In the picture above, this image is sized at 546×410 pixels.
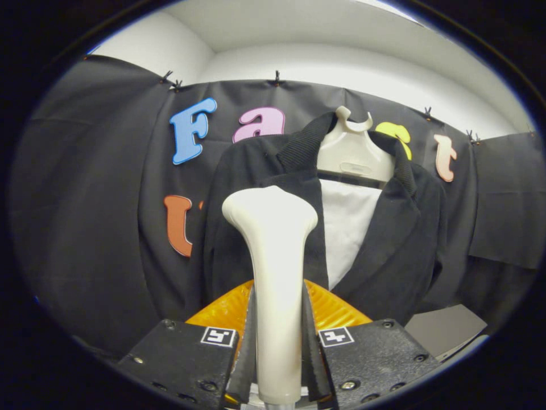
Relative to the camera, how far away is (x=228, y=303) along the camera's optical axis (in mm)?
100

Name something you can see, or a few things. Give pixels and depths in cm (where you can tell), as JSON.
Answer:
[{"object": "cream hanger", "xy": [352, 151]}, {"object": "dark jacket", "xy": [402, 245], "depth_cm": 20.6}, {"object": "black cloth wall", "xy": [95, 228]}, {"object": "cream-white garment steamer", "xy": [274, 267], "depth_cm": 12.1}]

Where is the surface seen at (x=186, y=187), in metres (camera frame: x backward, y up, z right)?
(-0.732, 0.090, -0.367)

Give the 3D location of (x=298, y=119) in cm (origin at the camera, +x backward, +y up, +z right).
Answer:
(-67.0, 39.2, 9.9)

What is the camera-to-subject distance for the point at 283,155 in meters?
0.227

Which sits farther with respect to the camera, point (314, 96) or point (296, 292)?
point (314, 96)

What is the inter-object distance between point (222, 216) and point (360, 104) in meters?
0.799

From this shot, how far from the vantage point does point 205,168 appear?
0.716 m

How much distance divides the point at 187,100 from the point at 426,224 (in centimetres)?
107.0

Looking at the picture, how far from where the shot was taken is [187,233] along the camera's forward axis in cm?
71.8

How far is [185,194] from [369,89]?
3.366 ft

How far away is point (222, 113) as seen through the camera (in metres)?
0.713

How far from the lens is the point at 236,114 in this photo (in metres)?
0.707

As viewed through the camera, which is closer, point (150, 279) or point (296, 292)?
point (296, 292)

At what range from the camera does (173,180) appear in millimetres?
744

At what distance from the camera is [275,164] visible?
23.5 centimetres

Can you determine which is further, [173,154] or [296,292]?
[173,154]

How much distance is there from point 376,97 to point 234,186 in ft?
2.820
